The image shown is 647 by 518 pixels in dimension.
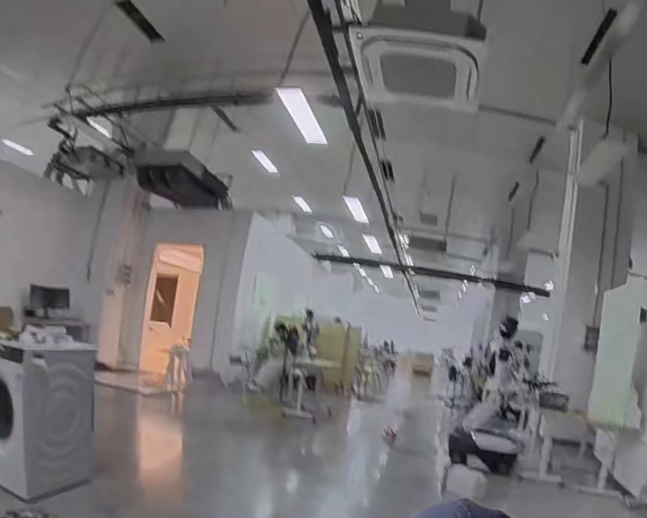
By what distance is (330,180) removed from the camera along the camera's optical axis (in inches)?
339.98

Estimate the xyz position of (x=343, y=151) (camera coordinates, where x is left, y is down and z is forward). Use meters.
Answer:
(-0.319, -2.126, 8.644)

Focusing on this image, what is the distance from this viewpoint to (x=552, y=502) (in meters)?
2.751

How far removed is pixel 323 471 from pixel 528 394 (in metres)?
2.201

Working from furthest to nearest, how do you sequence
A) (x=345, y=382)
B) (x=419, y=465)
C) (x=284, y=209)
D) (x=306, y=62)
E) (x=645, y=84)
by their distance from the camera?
(x=284, y=209) → (x=345, y=382) → (x=306, y=62) → (x=645, y=84) → (x=419, y=465)

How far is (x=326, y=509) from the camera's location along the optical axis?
2522 millimetres

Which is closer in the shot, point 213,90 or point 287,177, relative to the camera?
point 213,90

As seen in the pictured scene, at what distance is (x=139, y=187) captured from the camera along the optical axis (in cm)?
813.0

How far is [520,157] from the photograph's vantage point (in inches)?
300.77

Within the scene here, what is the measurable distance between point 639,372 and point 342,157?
6682 millimetres

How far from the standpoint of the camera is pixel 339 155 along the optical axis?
8.672 metres

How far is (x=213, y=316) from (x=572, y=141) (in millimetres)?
6804

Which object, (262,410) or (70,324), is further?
(70,324)

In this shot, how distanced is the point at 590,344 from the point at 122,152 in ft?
27.152

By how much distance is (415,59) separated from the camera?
3.233 m

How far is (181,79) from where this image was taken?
7436 millimetres

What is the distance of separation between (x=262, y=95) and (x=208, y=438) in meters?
3.865

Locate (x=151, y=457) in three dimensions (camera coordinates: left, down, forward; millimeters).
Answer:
(1491, 1471, 3179)

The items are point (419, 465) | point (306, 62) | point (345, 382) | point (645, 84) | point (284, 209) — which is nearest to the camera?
point (419, 465)

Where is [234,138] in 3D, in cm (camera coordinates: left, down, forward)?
(189.2, -253.1, 898.4)

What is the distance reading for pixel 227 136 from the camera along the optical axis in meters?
8.864

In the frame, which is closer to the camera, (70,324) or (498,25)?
(498,25)

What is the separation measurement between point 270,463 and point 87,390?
172.6 cm
